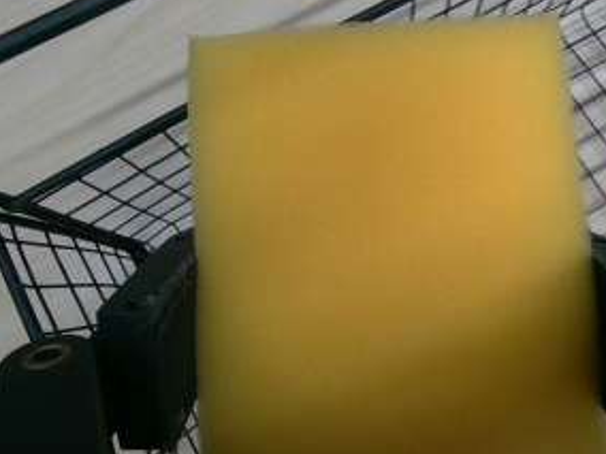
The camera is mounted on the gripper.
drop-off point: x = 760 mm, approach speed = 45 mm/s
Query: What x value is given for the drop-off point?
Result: 760 mm
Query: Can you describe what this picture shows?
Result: A dark gripper holds a yellow foam block in front of a dark wire basket on a pale surface.
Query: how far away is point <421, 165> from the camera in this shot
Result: 8 centimeters.
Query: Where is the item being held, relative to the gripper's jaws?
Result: Between the two jaws
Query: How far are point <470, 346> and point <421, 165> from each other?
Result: 3 centimeters.
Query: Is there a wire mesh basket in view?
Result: Yes, there is.
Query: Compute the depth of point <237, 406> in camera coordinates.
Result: 8 centimeters.
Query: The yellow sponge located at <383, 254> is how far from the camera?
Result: 8 centimeters.
